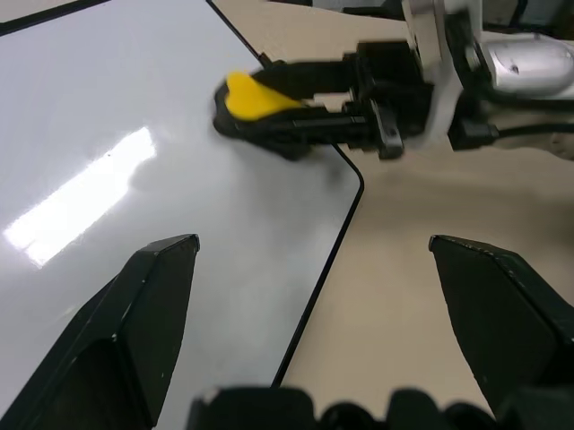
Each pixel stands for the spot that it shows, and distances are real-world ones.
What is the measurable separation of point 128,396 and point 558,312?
0.259 feet

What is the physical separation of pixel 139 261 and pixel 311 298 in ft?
0.513

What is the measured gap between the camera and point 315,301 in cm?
21.9

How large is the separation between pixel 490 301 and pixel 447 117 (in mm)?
149

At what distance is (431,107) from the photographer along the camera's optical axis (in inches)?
7.71

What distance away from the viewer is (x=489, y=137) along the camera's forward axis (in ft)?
0.672

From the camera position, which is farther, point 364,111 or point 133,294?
point 364,111

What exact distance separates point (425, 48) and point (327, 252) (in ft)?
0.433

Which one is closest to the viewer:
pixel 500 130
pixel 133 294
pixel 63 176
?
pixel 133 294

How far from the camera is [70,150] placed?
0.157 m

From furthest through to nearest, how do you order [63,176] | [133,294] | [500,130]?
1. [500,130]
2. [63,176]
3. [133,294]

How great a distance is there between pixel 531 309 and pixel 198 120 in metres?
0.192

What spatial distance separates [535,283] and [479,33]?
0.506 ft

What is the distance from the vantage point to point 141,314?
0.064 meters

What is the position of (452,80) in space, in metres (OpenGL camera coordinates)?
(0.085, 0.071, -0.181)

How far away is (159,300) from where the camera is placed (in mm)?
72

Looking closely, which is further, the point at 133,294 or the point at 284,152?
the point at 284,152

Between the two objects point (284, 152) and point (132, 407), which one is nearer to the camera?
point (132, 407)

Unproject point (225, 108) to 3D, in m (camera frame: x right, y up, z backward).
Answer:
(-0.034, 0.059, -0.193)

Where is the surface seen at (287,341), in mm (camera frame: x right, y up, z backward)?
(0, -70, -196)

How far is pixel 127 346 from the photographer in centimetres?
6.0

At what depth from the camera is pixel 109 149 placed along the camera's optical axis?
0.554 ft

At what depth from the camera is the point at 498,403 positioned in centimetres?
7.3
